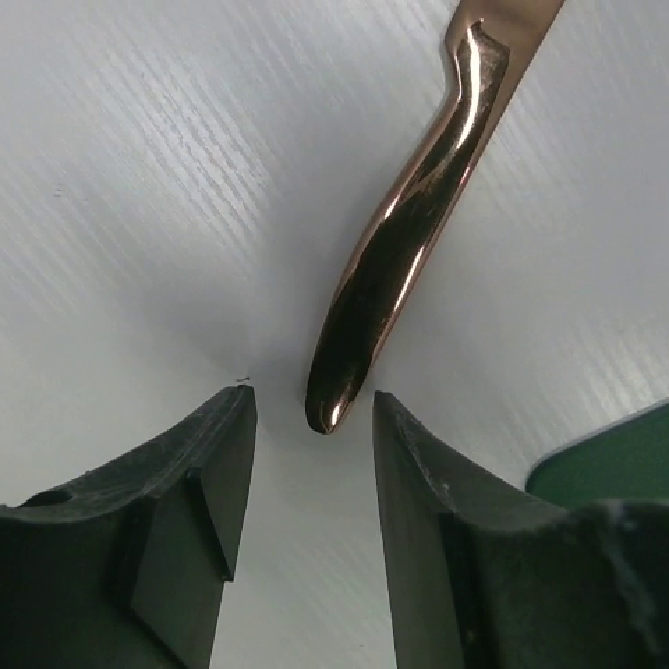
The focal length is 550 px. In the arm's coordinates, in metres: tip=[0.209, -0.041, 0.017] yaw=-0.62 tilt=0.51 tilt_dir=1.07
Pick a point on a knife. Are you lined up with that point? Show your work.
Knife: pixel (494, 35)
Where the gripper would land: (312, 392)
Offset right in the picture: about 0.040 m
Offset up in the picture: about 0.089 m
Picture right, in the arm's axes = (cos(yaw), sin(yaw)) = (cos(-0.62), sin(-0.62)) = (0.814, -0.581)
Picture up, in the arm's axes = (-sin(yaw), cos(yaw)) = (0.581, 0.814)
Move = offset right * picture right + offset up * picture up = 0.040 * (0.814, -0.581) + 0.089 * (0.581, 0.814) = (0.084, 0.049) m
Target = tip + move = (0.209, -0.041) + (0.084, 0.049) = (0.293, 0.008) m
Distance to move = sqrt(0.084^2 + 0.049^2) = 0.097 m
Lined up (within 0.02 m)? 0.097 >= 0.02, so no
